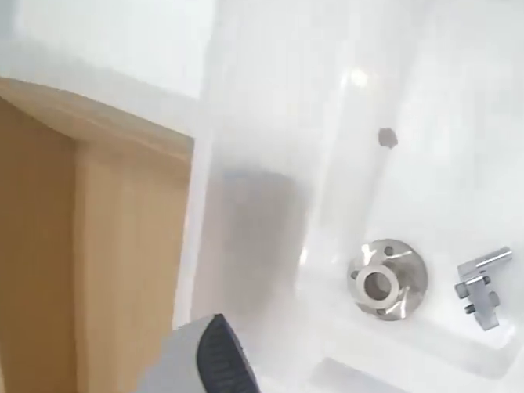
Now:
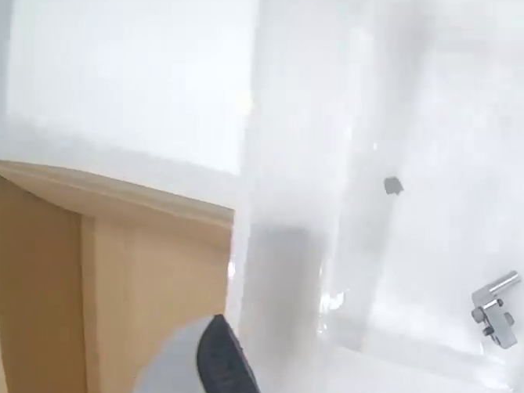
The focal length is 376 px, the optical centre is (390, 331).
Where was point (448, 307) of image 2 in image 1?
[432, 275]
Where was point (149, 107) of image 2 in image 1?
[145, 29]
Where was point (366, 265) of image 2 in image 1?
[352, 222]
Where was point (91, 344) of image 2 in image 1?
[78, 273]
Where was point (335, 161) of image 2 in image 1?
[328, 104]
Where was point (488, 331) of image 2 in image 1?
[469, 309]
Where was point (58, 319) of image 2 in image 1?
[47, 244]
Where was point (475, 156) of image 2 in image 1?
[480, 113]
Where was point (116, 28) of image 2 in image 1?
out of view
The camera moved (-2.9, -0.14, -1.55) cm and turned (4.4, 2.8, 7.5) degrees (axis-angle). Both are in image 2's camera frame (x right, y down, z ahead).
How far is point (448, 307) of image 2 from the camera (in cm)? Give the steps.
Match in image 1: (432, 275)
Lens distortion: small
With the camera's turn undone = (432, 275) rotated by (-4.4, -2.8, -7.5) degrees = (408, 301)
Parallax in x = 408 - 448 = -40 px
Pixels from centre = 408 - 390 = 18 px
Depth = (focal length × move right - pixels from centre × move ahead) / parallax = (376 × (-2.9) - 18 × (-1.55)) / (-40) = (-1090.4 - (-27.9)) / (-40) = -1062.5 / (-40) = 26.6 cm
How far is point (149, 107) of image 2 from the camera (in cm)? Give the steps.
Match in image 1: (145, 29)
Lens distortion: too large to triangulate
Depth by eye ≈ 25.7 cm
